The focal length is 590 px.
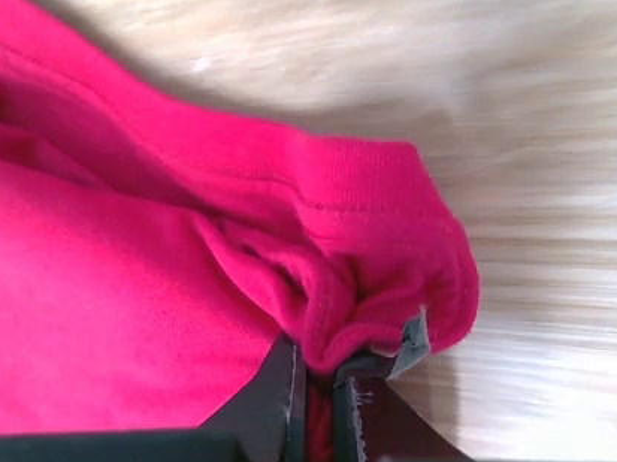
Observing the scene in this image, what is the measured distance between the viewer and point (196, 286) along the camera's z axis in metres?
0.16

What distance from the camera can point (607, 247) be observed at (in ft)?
0.44

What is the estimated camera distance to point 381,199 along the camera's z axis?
139 millimetres

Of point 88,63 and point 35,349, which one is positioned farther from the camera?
point 35,349

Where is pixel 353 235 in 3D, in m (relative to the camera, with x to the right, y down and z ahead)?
(0.011, 0.001, 0.139)

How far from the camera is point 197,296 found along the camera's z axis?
162 millimetres

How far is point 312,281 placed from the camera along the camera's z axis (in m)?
0.14

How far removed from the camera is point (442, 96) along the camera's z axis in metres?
0.14

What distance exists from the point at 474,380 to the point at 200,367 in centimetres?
8.0

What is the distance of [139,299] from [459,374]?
93mm

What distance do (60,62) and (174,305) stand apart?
80 mm

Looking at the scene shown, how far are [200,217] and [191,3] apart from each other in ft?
0.19

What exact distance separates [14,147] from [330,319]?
11.8 centimetres

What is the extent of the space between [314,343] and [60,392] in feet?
0.41

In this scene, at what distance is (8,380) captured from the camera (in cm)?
21.5

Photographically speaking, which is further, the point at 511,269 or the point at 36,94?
the point at 36,94

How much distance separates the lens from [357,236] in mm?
139

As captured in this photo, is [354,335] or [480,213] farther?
[480,213]

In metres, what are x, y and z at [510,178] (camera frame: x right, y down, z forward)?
(0.048, -0.012, 0.139)

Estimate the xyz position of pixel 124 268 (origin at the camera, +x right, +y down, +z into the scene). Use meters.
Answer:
(-0.051, 0.011, 0.164)

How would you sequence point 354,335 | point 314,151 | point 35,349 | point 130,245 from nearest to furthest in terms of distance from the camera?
point 354,335
point 314,151
point 130,245
point 35,349

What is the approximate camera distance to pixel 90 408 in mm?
201

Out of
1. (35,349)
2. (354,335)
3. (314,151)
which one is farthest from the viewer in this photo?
(35,349)
